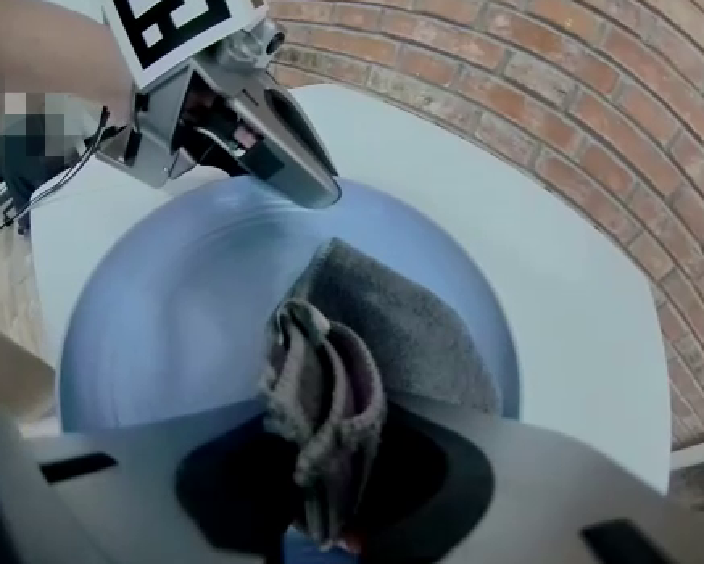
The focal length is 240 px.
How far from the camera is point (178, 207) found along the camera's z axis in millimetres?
138

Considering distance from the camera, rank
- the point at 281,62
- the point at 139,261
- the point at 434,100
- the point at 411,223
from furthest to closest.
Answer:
the point at 281,62, the point at 434,100, the point at 411,223, the point at 139,261

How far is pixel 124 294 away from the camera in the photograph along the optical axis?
0.114 metres

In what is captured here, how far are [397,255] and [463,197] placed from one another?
0.544ft

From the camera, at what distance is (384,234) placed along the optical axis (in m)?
0.189

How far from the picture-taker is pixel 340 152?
0.947 feet

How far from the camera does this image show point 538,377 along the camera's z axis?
6.53 inches

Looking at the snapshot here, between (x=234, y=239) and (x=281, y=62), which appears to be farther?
(x=281, y=62)

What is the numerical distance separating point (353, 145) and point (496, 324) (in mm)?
281

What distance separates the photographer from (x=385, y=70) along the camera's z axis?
0.391 m

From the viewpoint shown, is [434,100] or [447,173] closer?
[447,173]

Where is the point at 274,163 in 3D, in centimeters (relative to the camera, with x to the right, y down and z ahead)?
(-4.8, -7.5, 13.9)

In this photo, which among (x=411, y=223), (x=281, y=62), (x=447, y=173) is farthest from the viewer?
(x=281, y=62)

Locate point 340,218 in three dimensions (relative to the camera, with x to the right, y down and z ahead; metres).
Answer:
(-0.009, -0.051, 0.192)

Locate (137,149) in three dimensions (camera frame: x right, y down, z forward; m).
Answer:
(-0.146, -0.090, 0.118)

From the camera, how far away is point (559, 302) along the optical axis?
0.217m

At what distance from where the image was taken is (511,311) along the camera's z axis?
0.645 feet

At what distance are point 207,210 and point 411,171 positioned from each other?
0.246m

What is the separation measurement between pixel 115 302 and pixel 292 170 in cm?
13.9

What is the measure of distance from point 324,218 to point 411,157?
0.676ft

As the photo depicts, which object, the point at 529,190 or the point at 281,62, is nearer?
the point at 529,190

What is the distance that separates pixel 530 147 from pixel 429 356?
1.456 ft

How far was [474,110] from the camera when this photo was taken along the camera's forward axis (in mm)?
358
